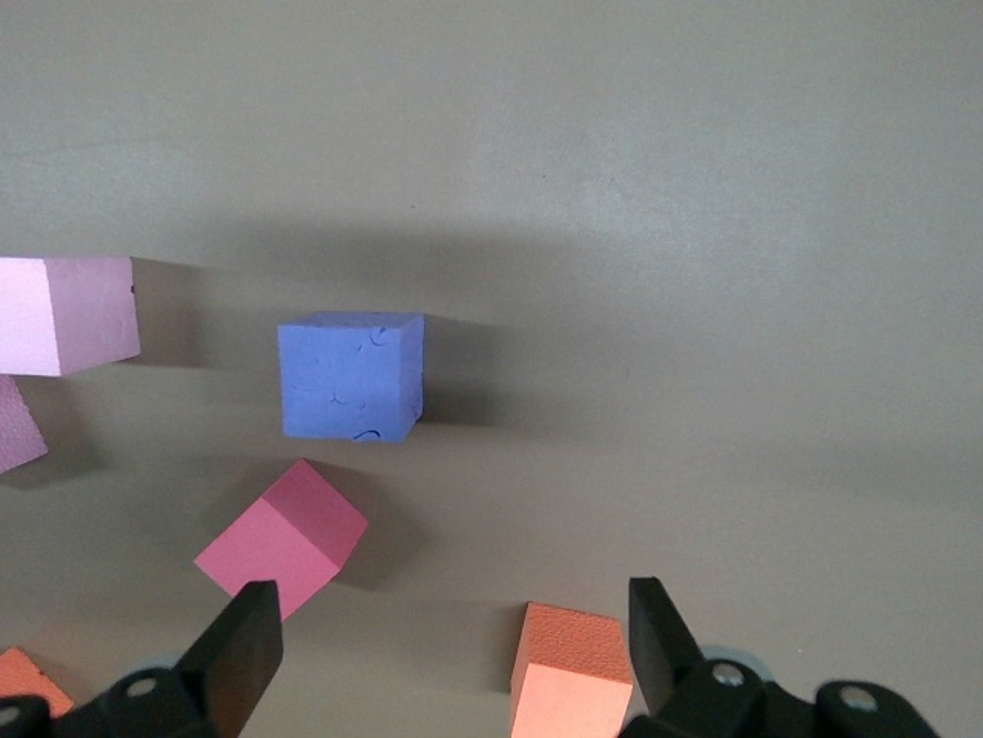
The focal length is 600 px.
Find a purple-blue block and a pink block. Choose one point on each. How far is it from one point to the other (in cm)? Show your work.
Purple-blue block: at (349, 365), depth ≈ 29.6 cm
Pink block: at (295, 537), depth ≈ 31.9 cm
Offset in the image plane ≈ 9.9 cm
Depth offset = 31.9 - 29.6 = 2.3 cm
Straight-line distance = √(offset in the image plane² + depth offset²) = √(9.9² + 2.3²) = 10.2 cm
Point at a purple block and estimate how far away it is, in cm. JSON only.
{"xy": [22, 445], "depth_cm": 36.4}
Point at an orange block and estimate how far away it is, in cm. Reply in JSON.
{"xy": [572, 675], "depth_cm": 32.7}
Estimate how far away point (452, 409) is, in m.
0.359
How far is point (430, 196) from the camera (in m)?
0.332
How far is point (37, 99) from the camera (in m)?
0.333
